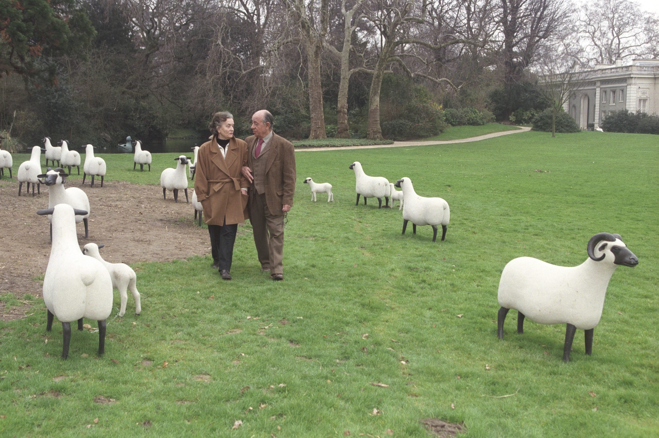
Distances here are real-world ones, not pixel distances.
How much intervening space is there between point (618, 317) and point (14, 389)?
22.5ft

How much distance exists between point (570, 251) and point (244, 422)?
28.0 feet

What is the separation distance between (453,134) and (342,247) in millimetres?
37662

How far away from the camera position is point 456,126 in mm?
52469

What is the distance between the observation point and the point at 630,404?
4.91m

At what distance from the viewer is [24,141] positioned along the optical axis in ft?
113

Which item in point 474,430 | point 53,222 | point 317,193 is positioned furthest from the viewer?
point 317,193

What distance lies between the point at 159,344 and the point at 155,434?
1.82 m

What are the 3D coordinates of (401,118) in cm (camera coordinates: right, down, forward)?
(568, -794, 4494)

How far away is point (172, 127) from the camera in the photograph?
47594 millimetres

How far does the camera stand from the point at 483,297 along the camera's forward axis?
8.02 metres

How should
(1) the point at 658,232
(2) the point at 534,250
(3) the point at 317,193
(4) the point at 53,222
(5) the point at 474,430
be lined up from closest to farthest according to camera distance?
(5) the point at 474,430 < (4) the point at 53,222 < (2) the point at 534,250 < (1) the point at 658,232 < (3) the point at 317,193

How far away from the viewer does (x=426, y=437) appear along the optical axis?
14.2 ft

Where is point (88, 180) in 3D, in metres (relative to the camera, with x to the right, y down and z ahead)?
(-8.12, -1.29, 19.14)

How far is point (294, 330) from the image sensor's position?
6504mm

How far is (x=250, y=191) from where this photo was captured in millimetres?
8547

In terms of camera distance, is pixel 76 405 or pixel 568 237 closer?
pixel 76 405

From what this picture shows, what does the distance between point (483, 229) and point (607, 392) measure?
821 centimetres

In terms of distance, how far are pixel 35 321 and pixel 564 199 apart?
15727 mm

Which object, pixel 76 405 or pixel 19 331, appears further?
pixel 19 331

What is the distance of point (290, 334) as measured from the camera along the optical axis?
20.9 feet

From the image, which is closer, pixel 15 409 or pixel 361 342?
pixel 15 409

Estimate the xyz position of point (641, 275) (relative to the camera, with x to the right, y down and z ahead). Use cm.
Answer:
(520, 94, 948)
